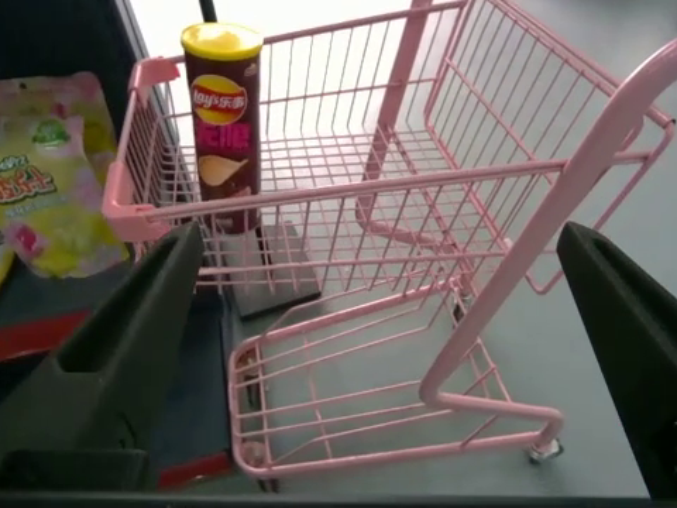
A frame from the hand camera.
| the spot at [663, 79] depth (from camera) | 0.32 metres |
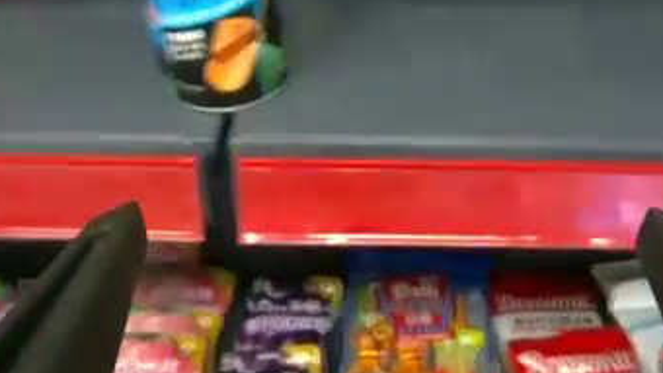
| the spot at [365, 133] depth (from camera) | 0.30 metres |
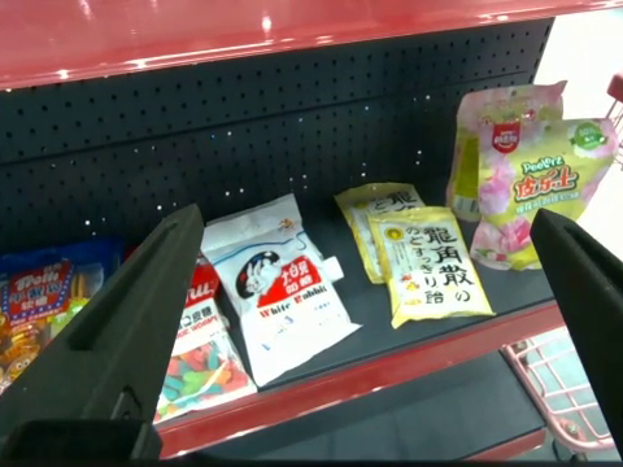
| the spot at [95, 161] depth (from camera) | 0.56 metres |
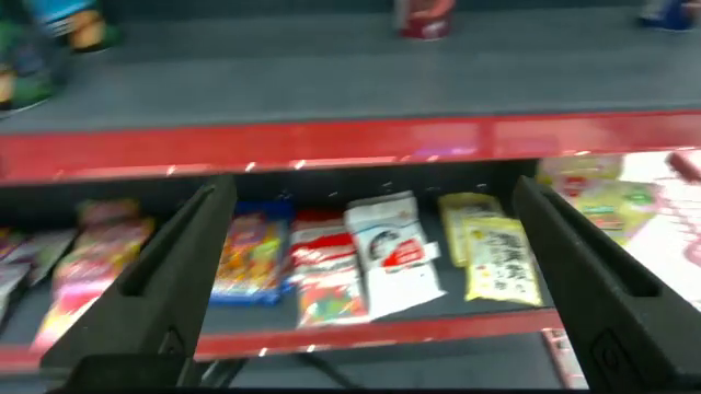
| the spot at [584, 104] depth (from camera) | 0.34 metres |
